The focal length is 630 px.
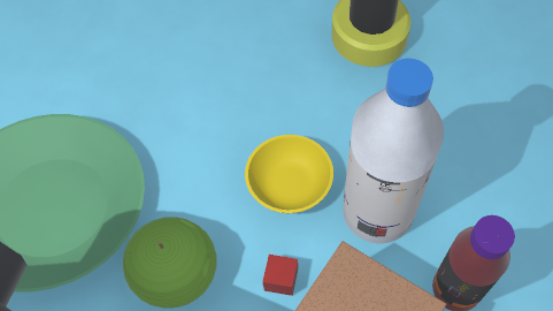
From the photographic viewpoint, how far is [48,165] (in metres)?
0.63

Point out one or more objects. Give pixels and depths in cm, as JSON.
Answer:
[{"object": "cube", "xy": [281, 274], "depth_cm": 54.3}, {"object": "bottle", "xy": [392, 154], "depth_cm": 44.4}]

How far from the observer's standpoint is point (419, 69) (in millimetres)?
413

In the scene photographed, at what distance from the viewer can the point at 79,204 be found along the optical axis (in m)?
0.61

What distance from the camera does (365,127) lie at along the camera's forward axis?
0.45 meters

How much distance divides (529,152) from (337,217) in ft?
0.69

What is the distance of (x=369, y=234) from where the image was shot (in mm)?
565

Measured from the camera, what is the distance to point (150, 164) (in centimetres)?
63.1

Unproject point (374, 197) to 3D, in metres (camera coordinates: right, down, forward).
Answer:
(0.078, 0.033, 0.500)

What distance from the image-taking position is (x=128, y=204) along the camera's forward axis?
593 millimetres

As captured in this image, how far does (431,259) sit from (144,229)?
0.26 metres

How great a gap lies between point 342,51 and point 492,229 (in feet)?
0.97

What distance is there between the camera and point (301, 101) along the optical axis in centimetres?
65.9

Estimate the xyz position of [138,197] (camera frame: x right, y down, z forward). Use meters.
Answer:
(-0.123, 0.038, 0.588)
